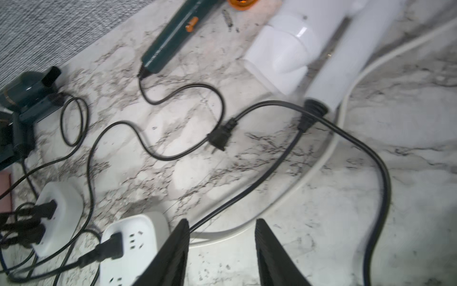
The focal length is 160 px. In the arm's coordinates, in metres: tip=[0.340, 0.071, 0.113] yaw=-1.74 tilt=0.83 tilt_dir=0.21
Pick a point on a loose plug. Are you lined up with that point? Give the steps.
Loose plug: pixel (220, 139)
Spot straight below the gripper: (256, 211)
Error right in the image ≈ -0.038 m
Error up in the image ≈ 0.080 m
Image right, in the arm's axes = (cos(yaw), sin(yaw)) = (cos(-1.74), sin(-1.74)) = (-0.168, -0.986)
Image up, in the arm's axes = (-sin(yaw), cos(yaw)) = (0.986, -0.168)
Move = error right · image right + error up · image up = -0.038 · (-0.168, -0.986) + 0.080 · (0.986, -0.168) = (0.085, 0.024) m
Target = tip + move = (0.340, 0.071) + (0.085, 0.024) = (0.425, 0.095) m
Distance to move = √(0.085² + 0.024²) = 0.088 m
Lined up (within 0.02 m)? 0.088 ≥ 0.02, so no
